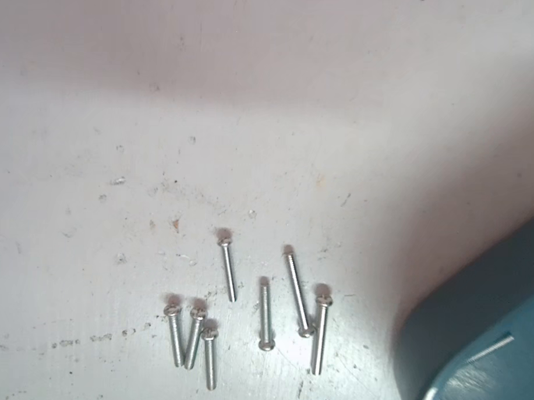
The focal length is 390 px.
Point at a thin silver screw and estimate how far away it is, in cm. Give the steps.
Location: (322, 298)
Edges: (318, 374), (324, 294)
Apparent size = sqrt((324 - 318)^2 + (374 - 294)^2) = 80 px
Real size: about 4.4 cm
Distance = focal length * real size / apparent size = 390 * 4.4 / 80 = 21.5 cm
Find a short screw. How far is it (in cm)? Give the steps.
Location: (198, 312)
Edges: (190, 369), (199, 306)
Apparent size = sqrt((199 - 190)^2 + (369 - 306)^2) = 64 px
Real size: about 3.5 cm
Distance = focal length * real size / apparent size = 390 * 3.5 / 64 = 21.3 cm
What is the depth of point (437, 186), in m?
0.199
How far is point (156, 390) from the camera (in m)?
0.222
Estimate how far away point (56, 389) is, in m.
0.222
